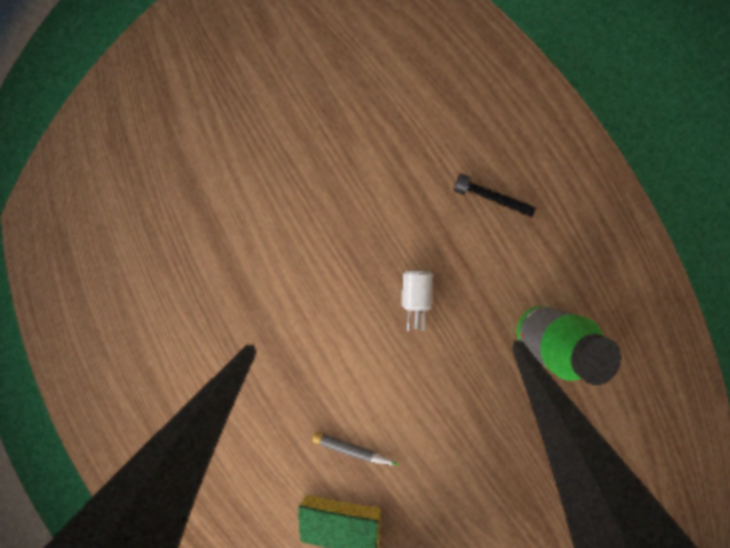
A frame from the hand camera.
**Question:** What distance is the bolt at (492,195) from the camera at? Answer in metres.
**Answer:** ~0.292 metres

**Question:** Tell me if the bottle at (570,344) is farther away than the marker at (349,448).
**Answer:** No

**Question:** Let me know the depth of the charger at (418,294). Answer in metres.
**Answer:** ~0.291 metres

